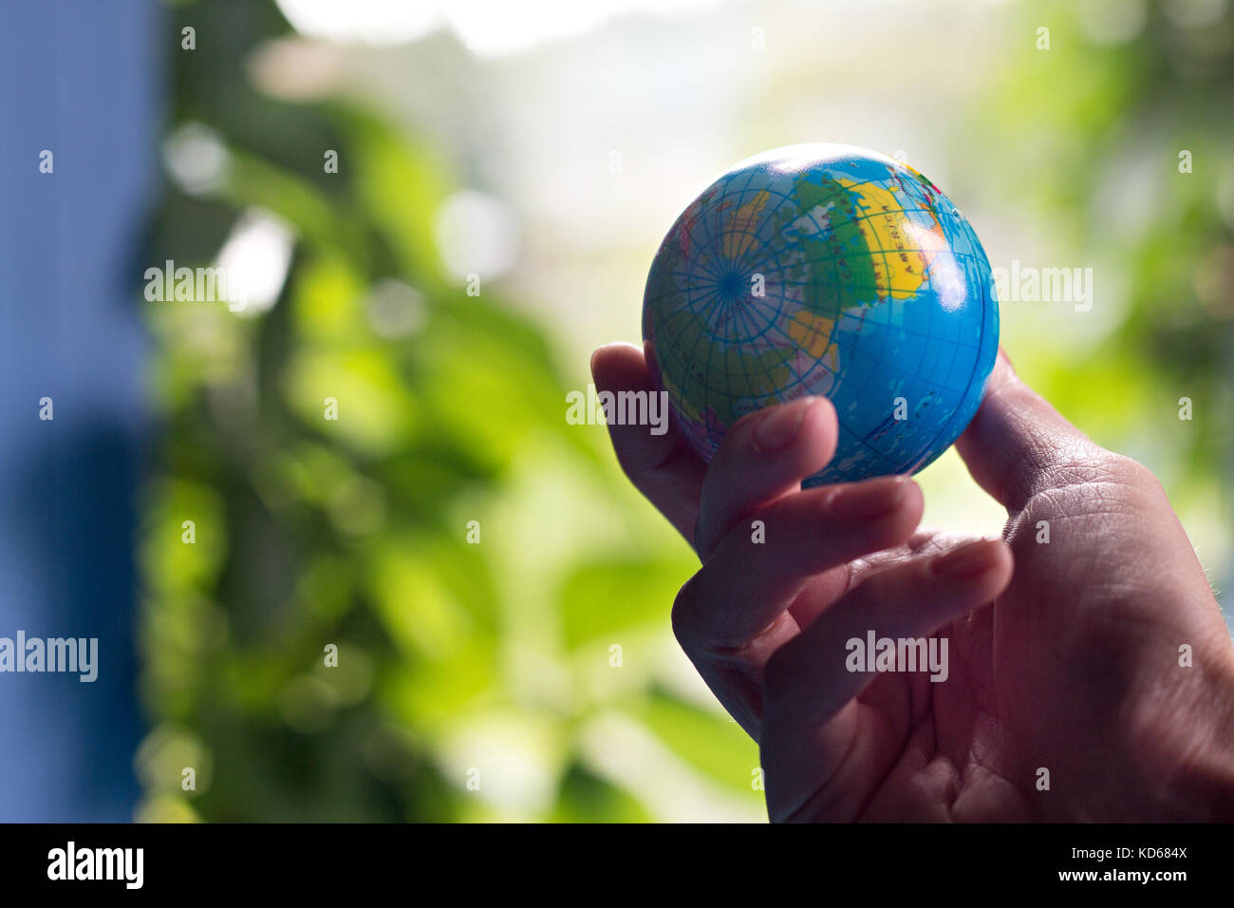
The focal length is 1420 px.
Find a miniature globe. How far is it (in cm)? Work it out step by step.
Pixel: (823, 305)
Opposite edges: (653, 266), (996, 348)
Apparent span = √((996 − 653)² + (348 − 266)²) = 353 px
Physical span ≈ 6.5 cm
Distance from the camera = focal length × physical span / apparent span = 1420 × 6.5 / 353 = 26.1 cm
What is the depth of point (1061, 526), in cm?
26.7
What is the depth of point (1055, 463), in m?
0.281
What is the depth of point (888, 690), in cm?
27.9
